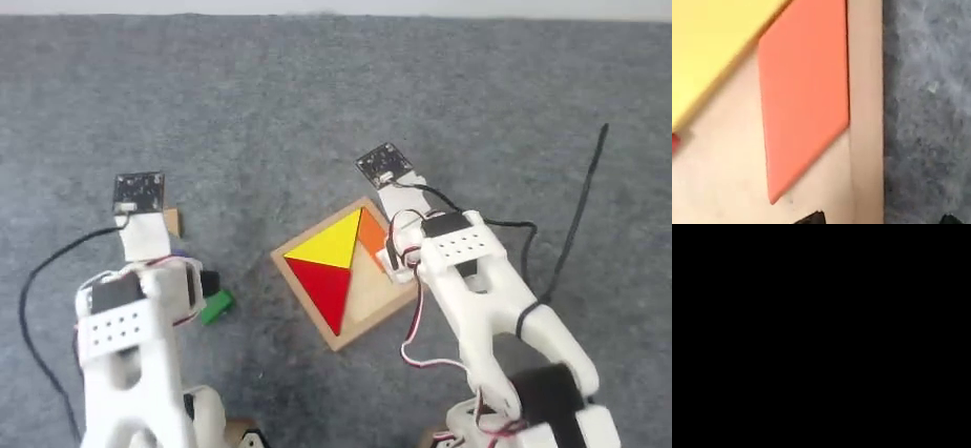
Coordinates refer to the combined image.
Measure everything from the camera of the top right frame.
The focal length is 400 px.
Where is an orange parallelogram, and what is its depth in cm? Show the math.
Location: (806, 83)
Edges: (760, 79), (849, 76)
Size in pixels = √((849 - 760)² + (79 - 76)²) = 89 px
Real size ≈ 2.6 cm
Distance = focal length × real size / size in pixels = 400 × 2.6 / 89 = 11.7 cm
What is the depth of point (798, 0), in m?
0.113
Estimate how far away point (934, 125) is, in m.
0.130
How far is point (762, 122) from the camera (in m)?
0.126
